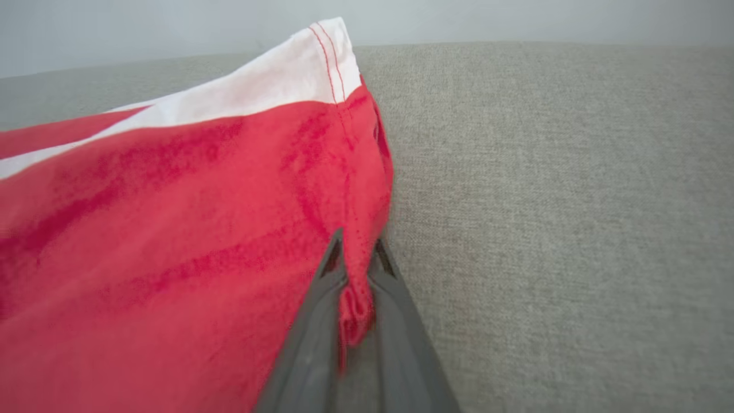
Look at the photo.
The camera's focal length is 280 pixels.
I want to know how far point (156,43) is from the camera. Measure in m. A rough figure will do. That's 0.37 metres.
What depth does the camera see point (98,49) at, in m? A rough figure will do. The depth is 0.39 metres.
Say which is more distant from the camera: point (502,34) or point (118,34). Point (118,34), it's more distant.
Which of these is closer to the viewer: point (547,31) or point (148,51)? Point (547,31), by the look of it.
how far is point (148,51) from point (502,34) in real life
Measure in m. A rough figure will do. Best guess: 0.47 metres.
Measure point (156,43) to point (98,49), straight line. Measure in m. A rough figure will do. It comes to 0.11 metres.
